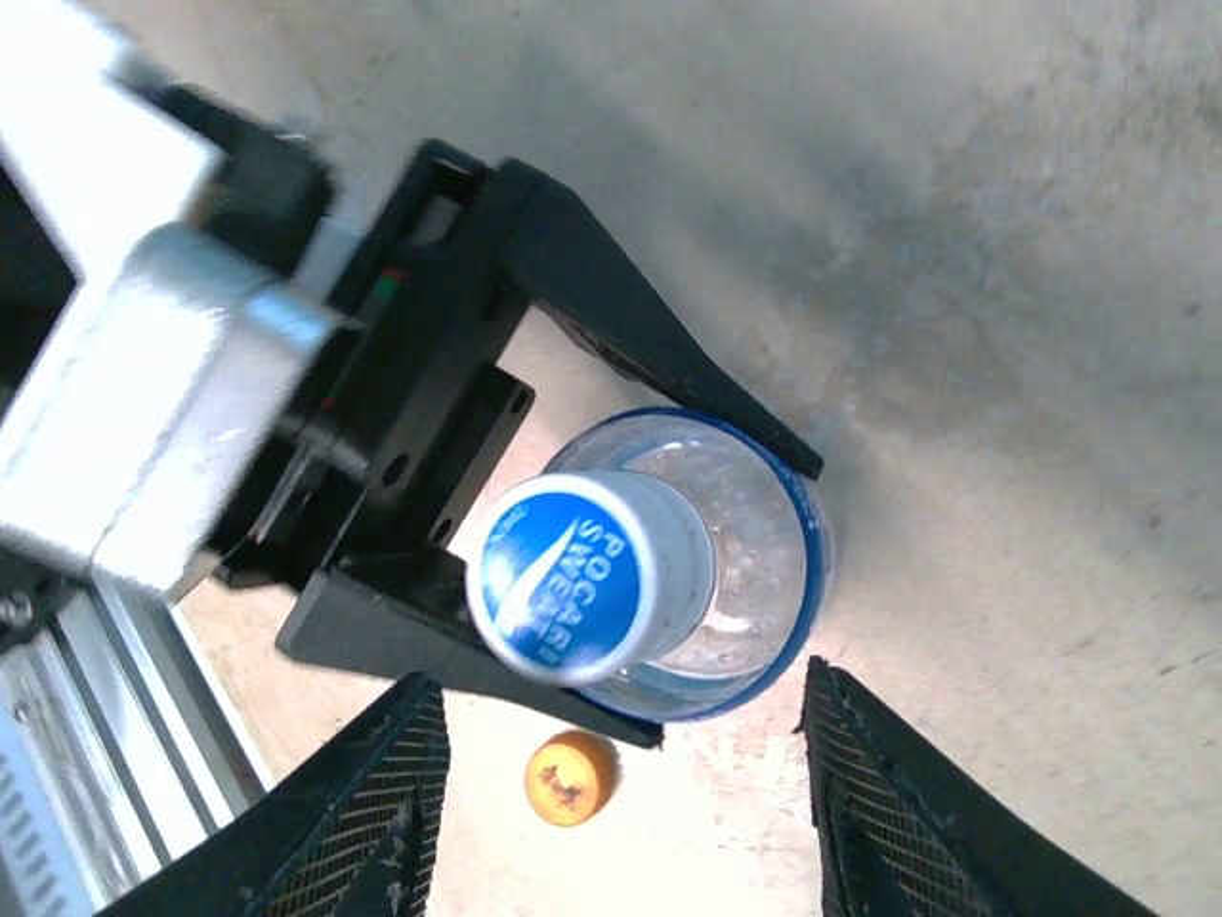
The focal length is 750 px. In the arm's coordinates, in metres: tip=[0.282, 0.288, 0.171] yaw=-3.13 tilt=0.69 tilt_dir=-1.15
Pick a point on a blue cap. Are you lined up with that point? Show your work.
Blue cap: at (589, 575)
Where the gripper would land if it went straight down: (704, 662)
Gap right in the picture ≈ -0.005 m
Gap up in the picture ≈ 0.017 m
Picture right, in the arm's axes = (cos(yaw), sin(yaw)) = (cos(-3.13), sin(-3.13)) = (-1.000, -0.012)
Picture up, in the arm's axes = (-sin(yaw), cos(yaw)) = (0.012, -1.000)
Move = gap right × picture right + gap up × picture up = -0.005 × (-1.000, -0.012) + 0.017 × (0.012, -1.000) = (0.005, -0.017) m
New position = tip + move = (0.282, 0.288) + (0.005, -0.017) = (0.287, 0.271) m
Distance to move = √(0.005² + (-0.017)²) = 0.018 m
Lined up (within 0.02 m)? 0.018 < 0.02, so yes
